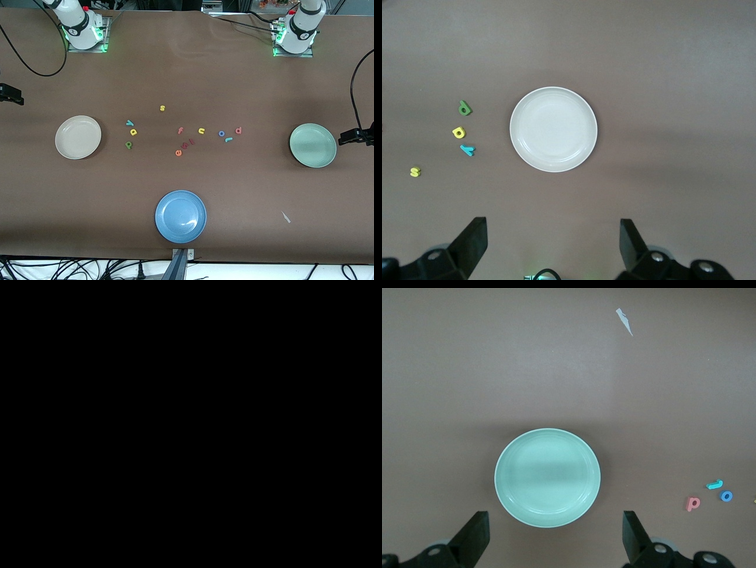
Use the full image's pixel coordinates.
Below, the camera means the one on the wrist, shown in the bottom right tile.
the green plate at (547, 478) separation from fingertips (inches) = 11.2
